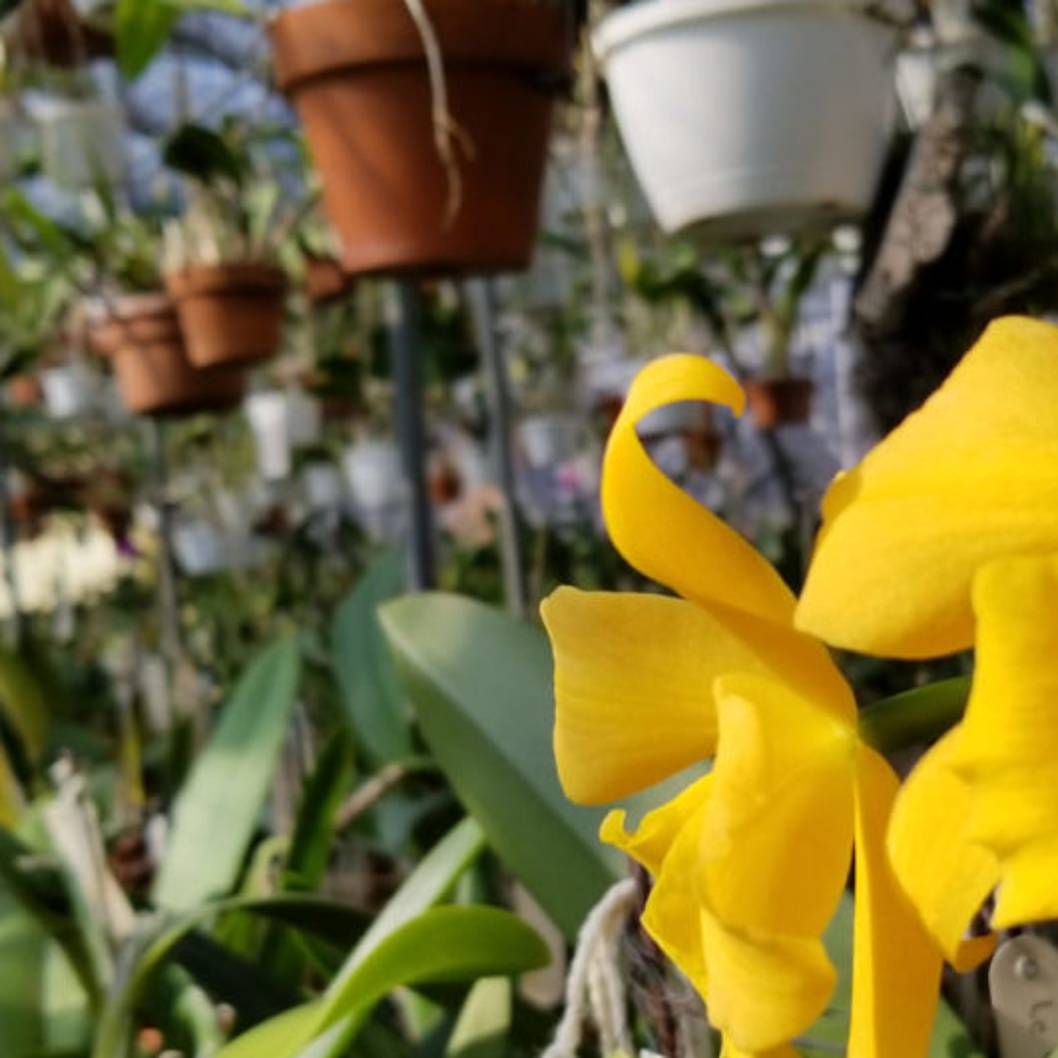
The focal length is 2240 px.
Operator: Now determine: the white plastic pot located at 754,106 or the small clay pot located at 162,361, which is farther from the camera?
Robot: small clay pot
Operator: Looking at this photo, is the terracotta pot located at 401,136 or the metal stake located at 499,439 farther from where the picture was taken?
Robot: metal stake
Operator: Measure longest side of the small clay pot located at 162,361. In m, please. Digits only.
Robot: 0.12
